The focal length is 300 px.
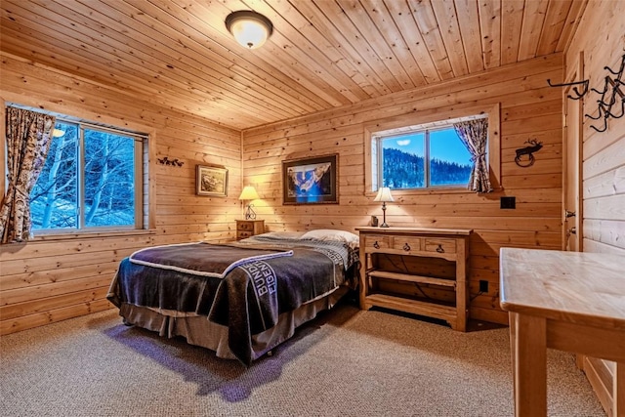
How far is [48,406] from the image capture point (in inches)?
64.9

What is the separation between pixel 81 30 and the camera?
2.26 m

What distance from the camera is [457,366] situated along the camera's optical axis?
206 centimetres

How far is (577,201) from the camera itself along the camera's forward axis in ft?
6.66

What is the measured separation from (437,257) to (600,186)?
1412 mm

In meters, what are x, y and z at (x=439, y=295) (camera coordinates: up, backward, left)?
(-0.93, -3.20, -1.36)

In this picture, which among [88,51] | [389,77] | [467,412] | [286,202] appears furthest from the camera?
[286,202]

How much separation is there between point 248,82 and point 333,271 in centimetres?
215

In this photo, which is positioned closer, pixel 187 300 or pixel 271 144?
pixel 187 300

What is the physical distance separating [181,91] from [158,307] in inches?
92.0

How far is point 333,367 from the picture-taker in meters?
2.05

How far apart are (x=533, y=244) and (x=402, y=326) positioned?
1399 millimetres

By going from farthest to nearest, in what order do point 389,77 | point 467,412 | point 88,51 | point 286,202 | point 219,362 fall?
point 286,202
point 389,77
point 88,51
point 219,362
point 467,412

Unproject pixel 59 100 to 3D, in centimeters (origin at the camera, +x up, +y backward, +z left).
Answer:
(105, -289, 245)

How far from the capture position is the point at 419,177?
344 centimetres

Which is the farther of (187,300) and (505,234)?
(505,234)

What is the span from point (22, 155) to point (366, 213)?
136 inches

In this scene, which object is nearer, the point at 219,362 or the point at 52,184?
the point at 219,362

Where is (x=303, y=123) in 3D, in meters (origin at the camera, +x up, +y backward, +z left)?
(1.19, -4.21, 0.13)

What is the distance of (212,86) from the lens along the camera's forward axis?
128 inches

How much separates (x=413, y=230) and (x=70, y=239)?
3.40 m

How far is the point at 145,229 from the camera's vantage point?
11.8ft

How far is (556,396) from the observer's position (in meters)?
1.72
